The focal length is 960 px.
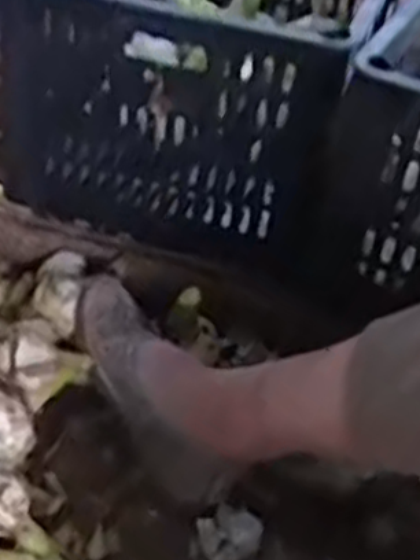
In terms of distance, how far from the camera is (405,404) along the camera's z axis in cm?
63.4

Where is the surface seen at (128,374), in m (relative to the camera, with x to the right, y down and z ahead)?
(-0.066, 0.076, 0.771)

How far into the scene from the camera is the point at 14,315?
88.7 cm

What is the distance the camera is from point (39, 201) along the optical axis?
91.5 centimetres

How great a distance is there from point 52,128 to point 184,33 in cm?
16.1

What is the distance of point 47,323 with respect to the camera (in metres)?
0.834

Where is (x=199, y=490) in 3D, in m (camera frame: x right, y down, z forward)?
(-0.008, 0.166, 0.745)

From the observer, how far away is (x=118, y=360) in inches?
30.56

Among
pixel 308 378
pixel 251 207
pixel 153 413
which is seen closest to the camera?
pixel 308 378

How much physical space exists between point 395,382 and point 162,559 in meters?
0.230

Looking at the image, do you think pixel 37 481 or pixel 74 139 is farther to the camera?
pixel 74 139

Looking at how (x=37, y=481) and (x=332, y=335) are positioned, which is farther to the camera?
(x=332, y=335)

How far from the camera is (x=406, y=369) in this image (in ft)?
2.080

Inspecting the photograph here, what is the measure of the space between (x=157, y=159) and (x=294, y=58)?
16.4cm

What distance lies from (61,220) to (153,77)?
0.629 ft

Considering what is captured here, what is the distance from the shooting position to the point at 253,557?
733 millimetres

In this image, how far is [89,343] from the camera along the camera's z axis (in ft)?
2.613

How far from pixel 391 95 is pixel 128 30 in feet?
0.720

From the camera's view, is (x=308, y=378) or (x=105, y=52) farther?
(x=105, y=52)

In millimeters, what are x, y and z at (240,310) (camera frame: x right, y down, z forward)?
(28, 29, 887)

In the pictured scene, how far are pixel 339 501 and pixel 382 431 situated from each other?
0.172 metres

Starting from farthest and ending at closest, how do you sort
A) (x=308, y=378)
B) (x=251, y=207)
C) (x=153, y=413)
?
(x=251, y=207)
(x=153, y=413)
(x=308, y=378)

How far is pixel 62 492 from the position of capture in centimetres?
76.4
